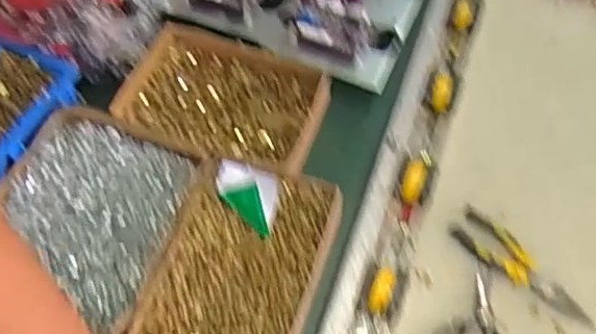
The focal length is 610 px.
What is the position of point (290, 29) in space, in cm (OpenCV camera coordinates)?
(-0.8, -16.4, 72.8)

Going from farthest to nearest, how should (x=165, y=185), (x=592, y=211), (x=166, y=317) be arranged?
(x=592, y=211) > (x=165, y=185) > (x=166, y=317)

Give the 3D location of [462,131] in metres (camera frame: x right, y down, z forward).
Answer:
(0.246, -0.053, 0.891)

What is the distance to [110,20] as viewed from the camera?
731 mm

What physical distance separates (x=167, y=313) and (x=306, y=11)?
36.4 cm

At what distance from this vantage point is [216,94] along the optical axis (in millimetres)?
765

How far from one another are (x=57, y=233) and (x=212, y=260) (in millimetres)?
162

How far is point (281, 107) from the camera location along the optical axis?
756 millimetres

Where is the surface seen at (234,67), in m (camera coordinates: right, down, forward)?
(-0.076, -0.124, 0.769)

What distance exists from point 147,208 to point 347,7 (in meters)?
0.326

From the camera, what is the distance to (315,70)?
739 mm

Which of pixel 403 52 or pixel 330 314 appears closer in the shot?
pixel 330 314

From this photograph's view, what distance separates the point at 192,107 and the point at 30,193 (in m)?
0.187

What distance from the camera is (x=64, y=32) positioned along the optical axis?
0.721 m

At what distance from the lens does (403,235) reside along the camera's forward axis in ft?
2.451

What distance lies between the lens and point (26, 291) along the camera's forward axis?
1.223 ft

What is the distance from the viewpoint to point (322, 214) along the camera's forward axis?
0.653m

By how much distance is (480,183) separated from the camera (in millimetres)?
878

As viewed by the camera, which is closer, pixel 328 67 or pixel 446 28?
pixel 328 67

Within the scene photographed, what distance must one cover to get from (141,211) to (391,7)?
1.263ft

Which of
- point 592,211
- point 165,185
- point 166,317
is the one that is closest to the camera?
point 166,317

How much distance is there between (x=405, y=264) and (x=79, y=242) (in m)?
0.347

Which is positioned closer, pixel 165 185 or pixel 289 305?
pixel 289 305
